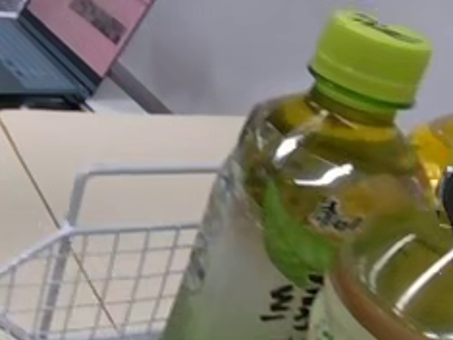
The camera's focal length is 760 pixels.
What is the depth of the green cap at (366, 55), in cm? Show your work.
Physical size ≈ 2.9 cm
Edge pixels: (323, 38), (421, 77)
Size in the image = √((421 - 323)² + (77 - 38)²) = 105 px
Depth = focal length × physical size / size in the image = 760 × 2.9 / 105 = 21.0 cm
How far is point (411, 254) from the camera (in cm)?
16.6
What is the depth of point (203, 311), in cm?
24.1
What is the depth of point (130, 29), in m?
1.13
